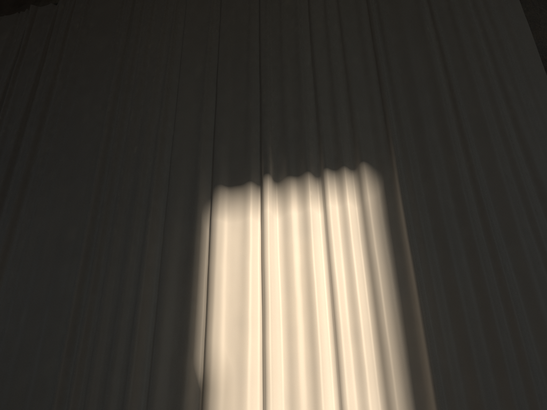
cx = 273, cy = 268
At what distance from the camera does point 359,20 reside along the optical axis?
5.76 m

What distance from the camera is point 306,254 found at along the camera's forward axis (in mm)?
4591

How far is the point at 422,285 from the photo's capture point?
420 cm

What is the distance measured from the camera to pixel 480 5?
537 cm

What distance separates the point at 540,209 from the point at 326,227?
6.38 ft

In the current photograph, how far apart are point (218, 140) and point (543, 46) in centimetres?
373

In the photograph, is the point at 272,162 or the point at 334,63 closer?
the point at 272,162

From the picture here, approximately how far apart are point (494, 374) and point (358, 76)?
3.56 metres

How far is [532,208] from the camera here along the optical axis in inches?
166

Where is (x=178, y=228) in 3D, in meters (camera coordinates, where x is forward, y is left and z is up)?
(5.12, 1.03, 0.44)

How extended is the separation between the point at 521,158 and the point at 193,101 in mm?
3823

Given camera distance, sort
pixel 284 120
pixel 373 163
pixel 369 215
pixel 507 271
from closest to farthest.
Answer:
pixel 507 271 < pixel 369 215 < pixel 373 163 < pixel 284 120

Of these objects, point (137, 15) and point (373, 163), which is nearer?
point (373, 163)

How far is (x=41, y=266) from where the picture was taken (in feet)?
17.6

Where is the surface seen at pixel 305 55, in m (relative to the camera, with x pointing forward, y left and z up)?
(5.76, -0.39, 2.61)

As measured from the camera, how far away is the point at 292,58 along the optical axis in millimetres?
5774

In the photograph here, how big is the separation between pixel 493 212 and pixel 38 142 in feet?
18.7

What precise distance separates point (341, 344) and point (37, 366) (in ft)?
10.3

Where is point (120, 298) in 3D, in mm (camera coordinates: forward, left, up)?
(4902, 1593, -311)

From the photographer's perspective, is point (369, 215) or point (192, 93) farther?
point (192, 93)

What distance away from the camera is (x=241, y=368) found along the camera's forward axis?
428 cm

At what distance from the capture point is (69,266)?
17.4 ft

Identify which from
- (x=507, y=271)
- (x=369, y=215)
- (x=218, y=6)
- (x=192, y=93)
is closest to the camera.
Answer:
(x=507, y=271)
